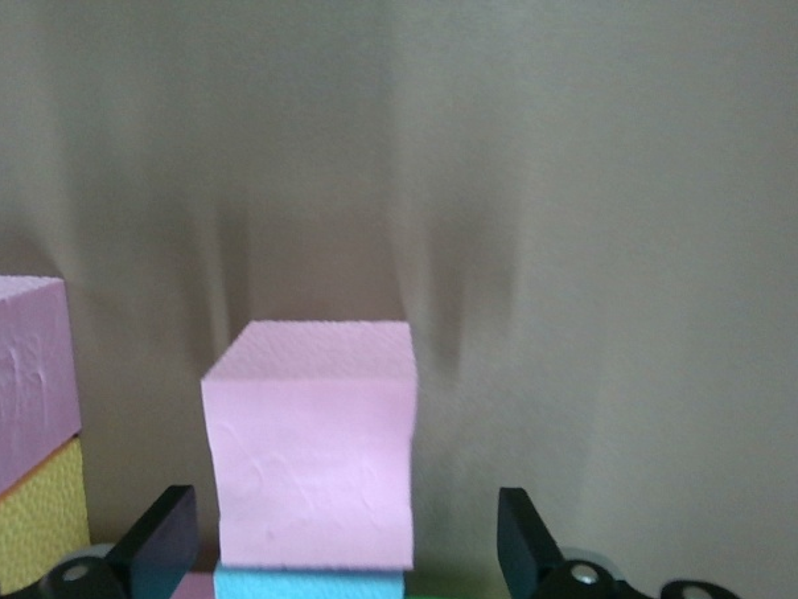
<question>Should the TCP slide left or right to align with the yellow block near (x=33, y=525)? Reply in plain English.</question>
<answer>In this image, the yellow block near (x=33, y=525) sits on the gripper's left.</answer>
<question>Could you tell me how far to the left or right the pink block near (x=312, y=399) is from the fingers in centimeters? Reply in plain English.</question>
<answer>Laterally, the pink block near (x=312, y=399) lies away from the gripper tips by 0.8 cm to the left.</answer>
<question>tcp to the yellow block near (x=33, y=525) along the approach axis, how far
Report lengths in centimeters. Reply in plain English.</question>
<answer>To be level with the yellow block near (x=33, y=525), the gripper must still advance 2.0 cm.</answer>
